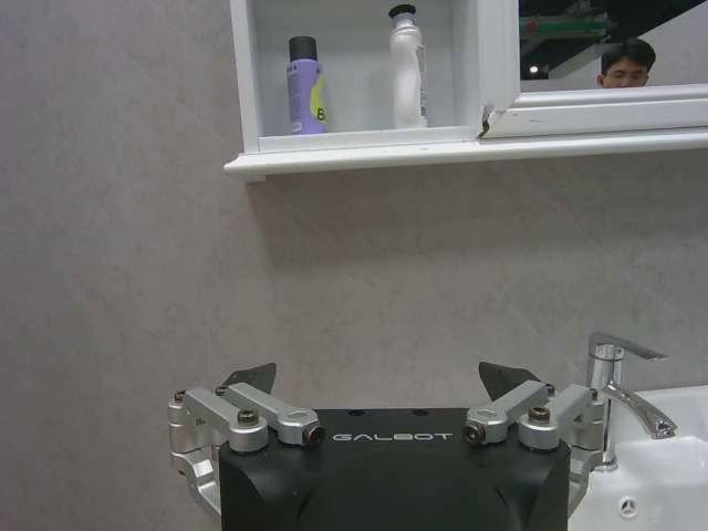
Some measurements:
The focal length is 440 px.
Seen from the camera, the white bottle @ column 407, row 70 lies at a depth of 50.8 cm.
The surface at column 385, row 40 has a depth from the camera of 58.0 cm.
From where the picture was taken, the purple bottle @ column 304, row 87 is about 51.3 cm away.
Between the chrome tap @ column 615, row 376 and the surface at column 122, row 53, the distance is 77.8 cm.
